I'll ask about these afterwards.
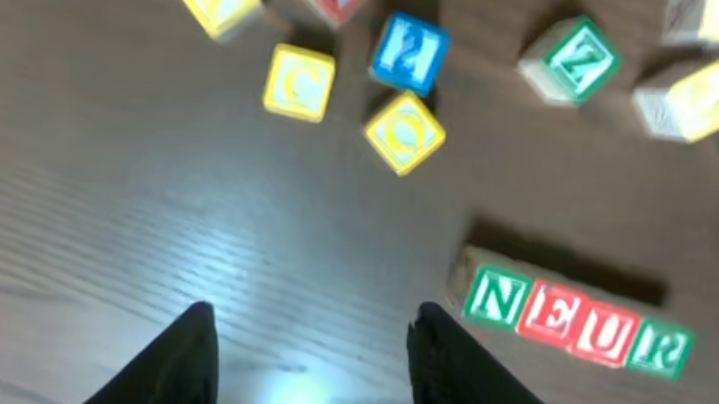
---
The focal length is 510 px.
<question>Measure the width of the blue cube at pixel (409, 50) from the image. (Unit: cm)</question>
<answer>3.1cm</answer>
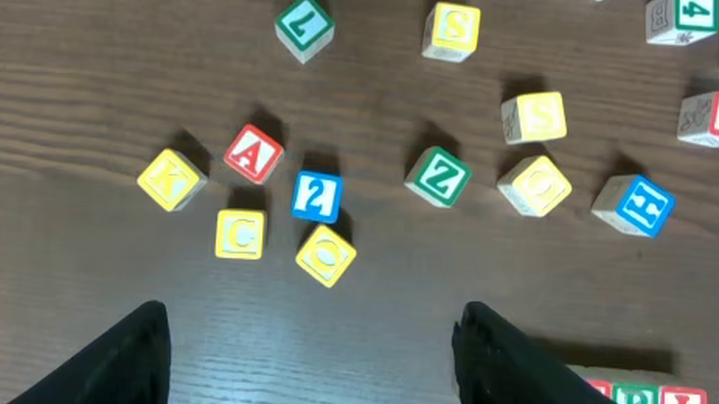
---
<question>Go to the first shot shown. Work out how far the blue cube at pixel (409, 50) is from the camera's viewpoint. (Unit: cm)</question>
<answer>24.1cm</answer>
